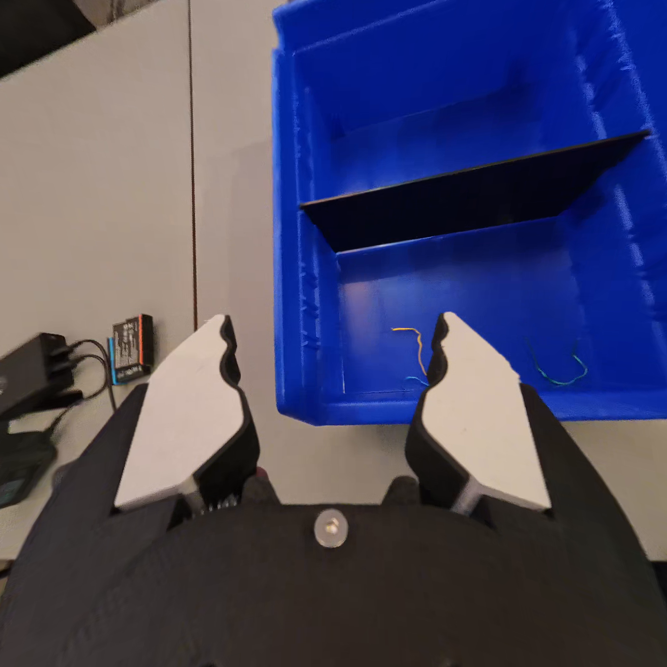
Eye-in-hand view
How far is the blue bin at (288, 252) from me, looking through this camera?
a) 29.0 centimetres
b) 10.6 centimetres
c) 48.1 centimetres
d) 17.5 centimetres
d) 17.5 centimetres

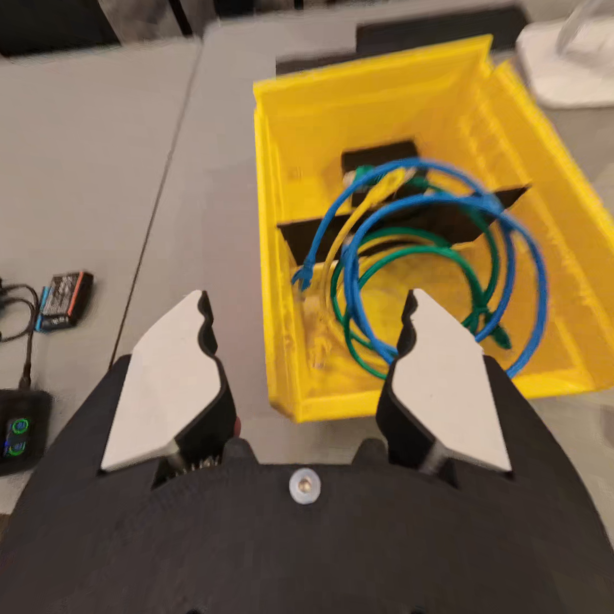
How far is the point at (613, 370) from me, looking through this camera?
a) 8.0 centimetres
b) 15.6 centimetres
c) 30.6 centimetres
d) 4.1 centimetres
b) 15.6 centimetres

